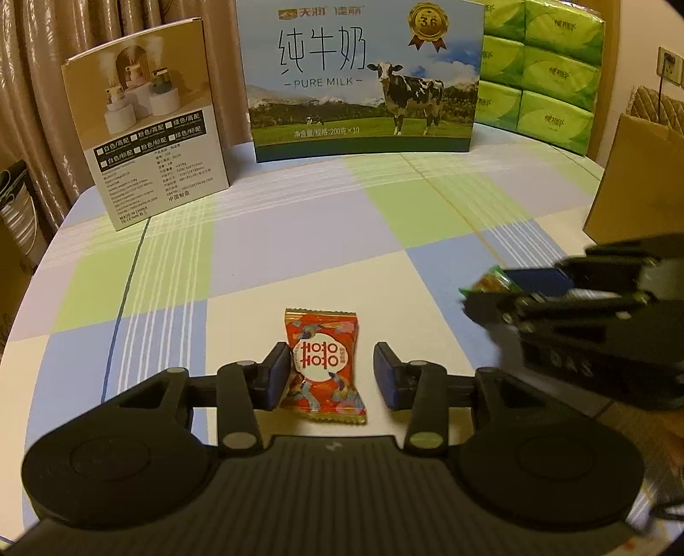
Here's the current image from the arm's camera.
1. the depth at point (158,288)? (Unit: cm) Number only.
21.1
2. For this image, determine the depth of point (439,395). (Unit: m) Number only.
0.080
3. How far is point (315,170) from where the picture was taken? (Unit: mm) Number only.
329
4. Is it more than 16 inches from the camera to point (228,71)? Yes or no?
Yes
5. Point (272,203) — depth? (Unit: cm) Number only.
28.6
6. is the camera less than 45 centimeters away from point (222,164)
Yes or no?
Yes
